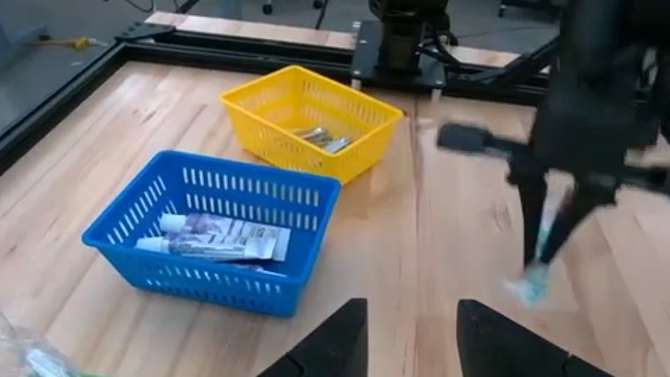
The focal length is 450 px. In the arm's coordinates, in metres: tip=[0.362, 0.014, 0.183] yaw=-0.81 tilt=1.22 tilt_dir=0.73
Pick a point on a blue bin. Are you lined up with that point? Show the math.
Blue bin: at (189, 183)
Going straight down, the gripper lands: below the picture
Offset right in the picture ~ -0.155 m
Offset up in the picture ~ 0.252 m
Picture right, in the arm's axes = (cos(yaw), sin(yaw)) = (cos(-0.81), sin(-0.81)) = (0.689, -0.724)
Picture up, in the arm's axes = (-sin(yaw), cos(yaw)) = (0.724, 0.689)
Move = offset right * picture right + offset up * picture up = -0.155 * (0.689, -0.724) + 0.252 * (0.724, 0.689) = (0.076, 0.286) m
Target = tip + move = (0.362, 0.014) + (0.076, 0.286) = (0.438, 0.300) m
Distance to move = sqrt(0.076**2 + 0.286**2) = 0.296 m
Lined up (within 0.02 m)? 0.296 >= 0.02, so no
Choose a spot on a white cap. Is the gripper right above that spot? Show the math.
White cap: at (172, 221)
Going straight down, the gripper lands: below the picture
Offset right in the picture ~ -0.159 m
Offset up in the picture ~ 0.215 m
Picture right, in the arm's axes = (cos(yaw), sin(yaw)) = (cos(-0.81), sin(-0.81)) = (0.689, -0.724)
Picture up, in the arm's axes = (-sin(yaw), cos(yaw)) = (0.724, 0.689)
Move = offset right * picture right + offset up * picture up = -0.159 * (0.689, -0.724) + 0.215 * (0.724, 0.689) = (0.046, 0.263) m
Target = tip + move = (0.362, 0.014) + (0.046, 0.263) = (0.408, 0.277) m
Distance to move = sqrt(0.046**2 + 0.263**2) = 0.267 m
Lined up (within 0.02 m)? 0.267 >= 0.02, so no
